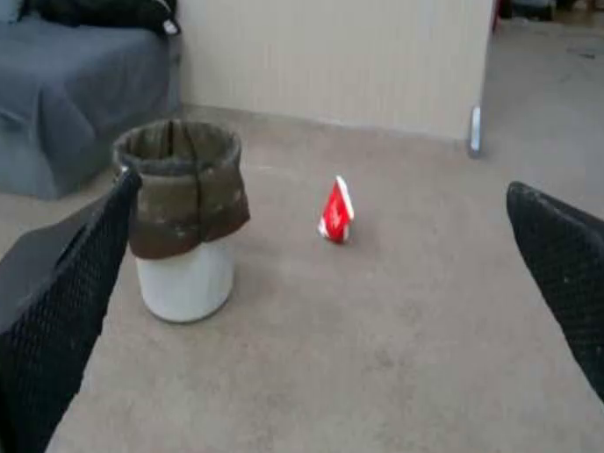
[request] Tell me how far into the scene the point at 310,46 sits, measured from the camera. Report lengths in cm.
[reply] 165.7 centimetres
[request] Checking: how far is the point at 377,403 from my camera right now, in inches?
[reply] 29.0 inches
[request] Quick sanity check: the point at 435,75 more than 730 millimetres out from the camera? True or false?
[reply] true
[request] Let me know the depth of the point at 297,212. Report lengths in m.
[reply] 1.211 metres
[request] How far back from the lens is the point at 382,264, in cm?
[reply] 103.9 centimetres
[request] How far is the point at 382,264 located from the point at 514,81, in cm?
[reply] 177.2 centimetres
